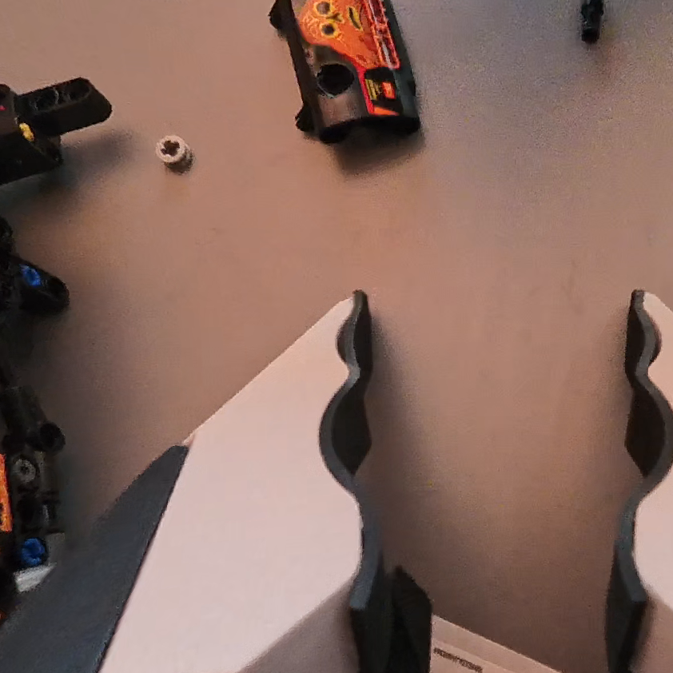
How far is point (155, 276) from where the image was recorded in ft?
0.580

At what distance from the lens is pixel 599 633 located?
12.5 cm

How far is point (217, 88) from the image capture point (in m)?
0.187

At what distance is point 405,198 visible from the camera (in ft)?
0.537

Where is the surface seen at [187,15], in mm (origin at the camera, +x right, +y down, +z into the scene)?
(-35, -86, 195)

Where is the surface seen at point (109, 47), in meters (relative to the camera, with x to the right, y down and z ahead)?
(-0.055, -0.077, 0.199)

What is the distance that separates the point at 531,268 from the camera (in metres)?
0.150

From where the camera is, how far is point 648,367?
0.097 metres

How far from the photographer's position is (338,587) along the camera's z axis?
0.235 ft

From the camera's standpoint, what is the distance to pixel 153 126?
0.619ft

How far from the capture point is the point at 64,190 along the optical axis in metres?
0.190
